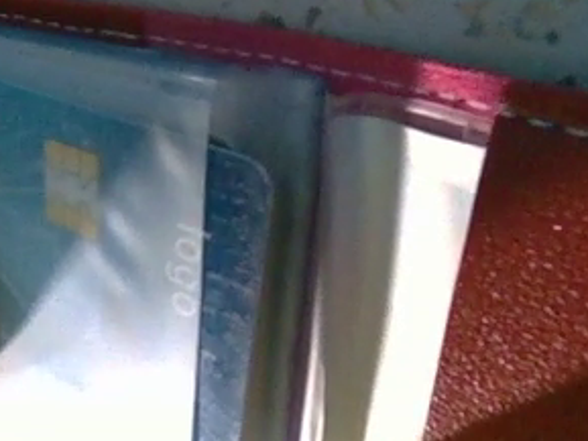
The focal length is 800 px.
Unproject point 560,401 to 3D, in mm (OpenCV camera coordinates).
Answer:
(24, 16, 75)

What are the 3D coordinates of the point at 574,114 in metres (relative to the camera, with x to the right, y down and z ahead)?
(0.022, -0.008, 0.068)

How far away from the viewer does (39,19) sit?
10.0 centimetres

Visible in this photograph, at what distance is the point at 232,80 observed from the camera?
79mm

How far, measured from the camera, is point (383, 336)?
3.33 inches

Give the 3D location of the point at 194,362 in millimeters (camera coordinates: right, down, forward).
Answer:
(-12, 17, 92)

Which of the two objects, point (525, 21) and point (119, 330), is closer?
point (525, 21)

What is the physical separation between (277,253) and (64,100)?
3.0cm

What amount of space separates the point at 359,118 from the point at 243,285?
0.021m

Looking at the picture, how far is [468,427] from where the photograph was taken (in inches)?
3.19

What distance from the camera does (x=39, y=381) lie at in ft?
0.356

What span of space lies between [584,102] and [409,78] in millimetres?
15

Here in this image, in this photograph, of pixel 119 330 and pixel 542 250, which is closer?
pixel 542 250

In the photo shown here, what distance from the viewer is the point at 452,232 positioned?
77mm

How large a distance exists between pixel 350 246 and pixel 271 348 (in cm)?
1.5

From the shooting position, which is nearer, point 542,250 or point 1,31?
point 542,250

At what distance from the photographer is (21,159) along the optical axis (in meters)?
0.095

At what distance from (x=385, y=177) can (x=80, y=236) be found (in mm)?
38

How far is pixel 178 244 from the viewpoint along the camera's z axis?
0.086m

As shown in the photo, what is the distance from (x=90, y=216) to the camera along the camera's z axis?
9.2cm
